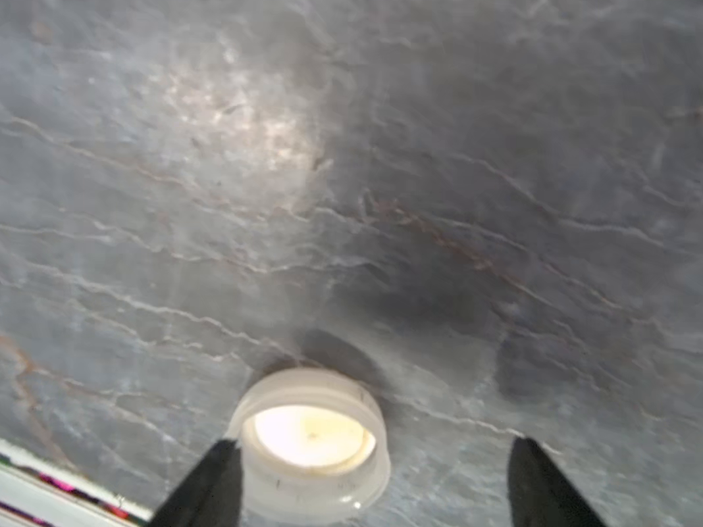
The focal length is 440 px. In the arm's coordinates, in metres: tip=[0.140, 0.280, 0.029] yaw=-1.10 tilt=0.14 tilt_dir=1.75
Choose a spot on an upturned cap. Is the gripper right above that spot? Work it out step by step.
Upturned cap: at (311, 449)
Where the gripper would land: (383, 403)
Error right in the picture ~ -0.021 m
Error up in the picture ~ -0.019 m
Picture right, in the arm's axes = (cos(yaw), sin(yaw)) = (cos(-1.10), sin(-1.10)) = (0.454, -0.891)
Picture up, in the arm's axes = (-sin(yaw), cos(yaw)) = (0.891, 0.454)
Move = error right * picture right + error up * picture up = -0.021 * (0.454, -0.891) + (-0.019) * (0.891, 0.454) = (-0.026, 0.010) m
New position = tip + move = (0.140, 0.280) + (-0.026, 0.010) = (0.114, 0.290) m
Length of the move = sqrt((-0.026)**2 + 0.010**2) = 0.028 m
Lined up (within 0.02 m)? 0.028 >= 0.02, so no
